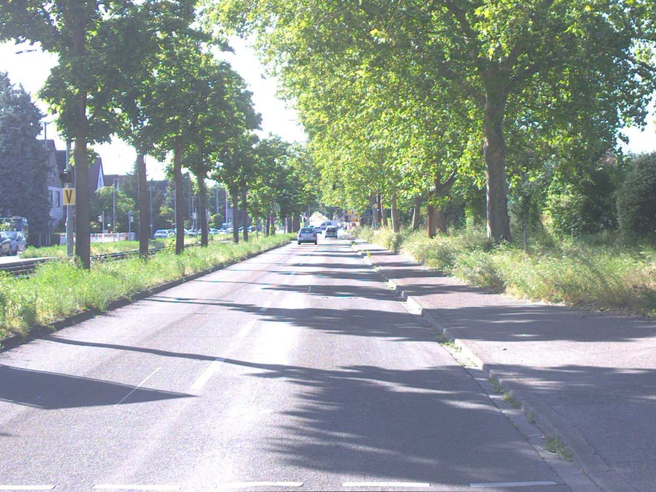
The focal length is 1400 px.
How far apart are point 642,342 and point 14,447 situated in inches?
337

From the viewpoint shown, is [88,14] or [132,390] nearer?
[132,390]

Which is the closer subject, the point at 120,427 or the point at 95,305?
the point at 120,427

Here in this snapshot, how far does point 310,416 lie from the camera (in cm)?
1110

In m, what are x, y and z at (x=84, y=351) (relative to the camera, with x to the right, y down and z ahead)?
(-2.94, 1.27, 17.00)

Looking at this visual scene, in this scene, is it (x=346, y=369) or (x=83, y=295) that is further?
(x=83, y=295)

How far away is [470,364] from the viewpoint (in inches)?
588

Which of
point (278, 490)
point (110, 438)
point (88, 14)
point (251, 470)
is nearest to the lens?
point (278, 490)

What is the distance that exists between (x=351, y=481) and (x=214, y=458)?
116cm

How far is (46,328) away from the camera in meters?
19.3

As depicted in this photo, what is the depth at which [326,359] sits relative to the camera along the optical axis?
15587 mm

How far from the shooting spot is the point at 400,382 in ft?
44.1

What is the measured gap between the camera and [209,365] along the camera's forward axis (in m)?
15.1

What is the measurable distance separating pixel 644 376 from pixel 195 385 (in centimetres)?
416

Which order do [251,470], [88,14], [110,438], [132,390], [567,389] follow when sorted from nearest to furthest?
[251,470]
[110,438]
[567,389]
[132,390]
[88,14]

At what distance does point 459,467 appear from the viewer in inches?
345

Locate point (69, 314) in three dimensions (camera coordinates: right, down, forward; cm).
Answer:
(-395, 104, 2156)

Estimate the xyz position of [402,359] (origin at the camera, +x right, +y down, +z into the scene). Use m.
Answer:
(0.83, 1.26, 15.66)

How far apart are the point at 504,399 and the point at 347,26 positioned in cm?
2197

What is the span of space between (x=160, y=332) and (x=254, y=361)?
4.29 m

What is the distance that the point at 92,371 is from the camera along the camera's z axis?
1465 centimetres

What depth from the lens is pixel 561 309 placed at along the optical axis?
22334 millimetres

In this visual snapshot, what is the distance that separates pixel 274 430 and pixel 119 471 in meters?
1.87
